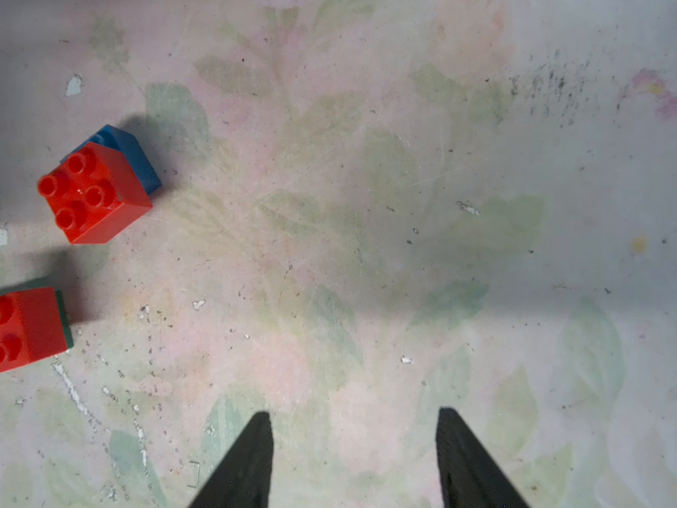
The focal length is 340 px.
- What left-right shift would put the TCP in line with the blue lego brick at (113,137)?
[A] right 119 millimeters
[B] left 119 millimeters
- B
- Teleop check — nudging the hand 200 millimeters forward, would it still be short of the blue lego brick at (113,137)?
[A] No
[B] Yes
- A
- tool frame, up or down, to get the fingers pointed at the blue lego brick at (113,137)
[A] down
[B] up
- B
